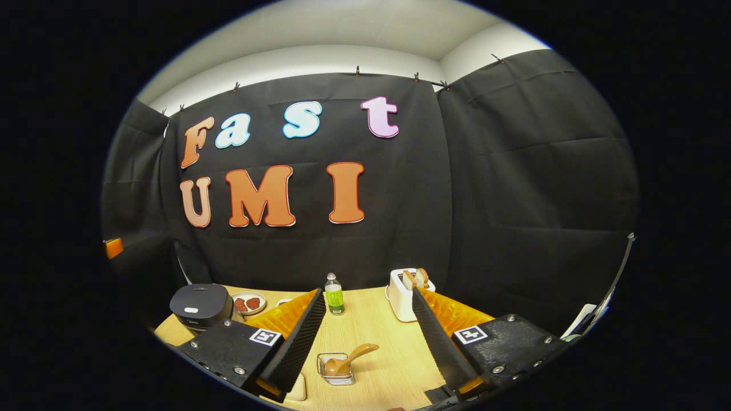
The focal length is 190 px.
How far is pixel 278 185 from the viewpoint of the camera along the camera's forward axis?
78.2 centimetres

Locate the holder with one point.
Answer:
[342, 380]

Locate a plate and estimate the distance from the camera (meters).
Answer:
(248,302), 0.608 meters

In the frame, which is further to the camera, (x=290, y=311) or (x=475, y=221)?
(x=475, y=221)

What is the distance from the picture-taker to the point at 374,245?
898 millimetres

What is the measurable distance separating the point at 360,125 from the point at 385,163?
0.255 m

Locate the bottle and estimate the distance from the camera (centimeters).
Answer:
[334, 294], 59.9 centimeters

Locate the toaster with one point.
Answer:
(407, 293)

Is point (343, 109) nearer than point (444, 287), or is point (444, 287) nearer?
point (343, 109)

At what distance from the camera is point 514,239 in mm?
581

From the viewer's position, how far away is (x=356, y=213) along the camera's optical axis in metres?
0.867

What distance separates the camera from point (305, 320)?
0.092 metres

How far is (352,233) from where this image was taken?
873 mm

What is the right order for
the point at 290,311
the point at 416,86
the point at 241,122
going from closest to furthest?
1. the point at 290,311
2. the point at 241,122
3. the point at 416,86

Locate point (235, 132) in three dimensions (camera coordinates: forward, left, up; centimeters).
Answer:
(70.7, 71.6, 47.5)

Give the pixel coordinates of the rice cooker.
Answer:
(199, 306)

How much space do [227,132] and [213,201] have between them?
0.440 m

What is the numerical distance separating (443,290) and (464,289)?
190 millimetres

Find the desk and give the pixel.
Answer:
(394, 354)

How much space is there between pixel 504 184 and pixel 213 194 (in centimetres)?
142.7

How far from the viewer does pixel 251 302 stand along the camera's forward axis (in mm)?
613

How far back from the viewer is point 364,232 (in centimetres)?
88.3

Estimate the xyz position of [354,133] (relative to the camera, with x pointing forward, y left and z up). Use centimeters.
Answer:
(82.8, 6.1, 42.2)
